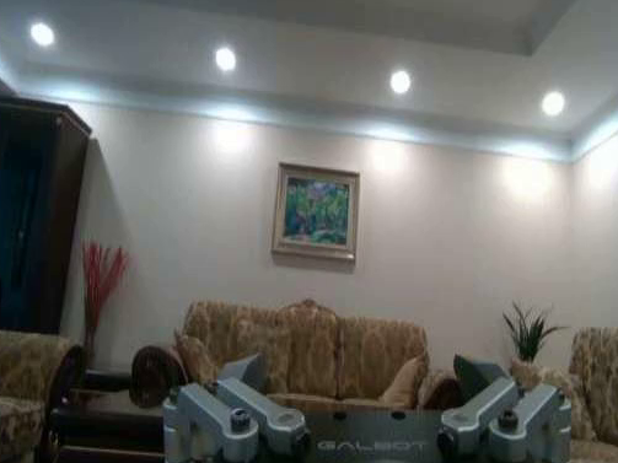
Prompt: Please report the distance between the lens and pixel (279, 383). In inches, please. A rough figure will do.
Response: 122 in

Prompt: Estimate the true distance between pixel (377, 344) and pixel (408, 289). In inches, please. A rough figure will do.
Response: 24 in

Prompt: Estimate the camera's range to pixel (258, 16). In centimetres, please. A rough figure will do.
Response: 302 cm

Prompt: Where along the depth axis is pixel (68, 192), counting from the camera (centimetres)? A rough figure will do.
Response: 364 cm

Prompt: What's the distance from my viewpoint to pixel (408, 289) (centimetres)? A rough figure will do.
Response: 367 cm

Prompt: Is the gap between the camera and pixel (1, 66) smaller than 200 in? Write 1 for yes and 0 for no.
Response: 1

